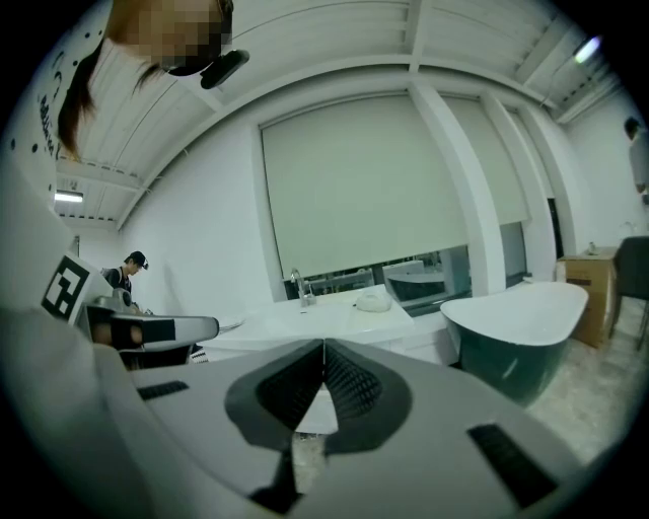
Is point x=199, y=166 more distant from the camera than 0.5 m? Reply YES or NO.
YES.
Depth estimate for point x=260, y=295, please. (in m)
1.055
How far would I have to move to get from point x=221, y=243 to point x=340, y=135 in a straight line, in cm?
134.7
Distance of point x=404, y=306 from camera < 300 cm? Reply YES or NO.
YES.
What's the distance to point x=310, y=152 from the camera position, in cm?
113.4
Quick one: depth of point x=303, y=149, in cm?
114.3
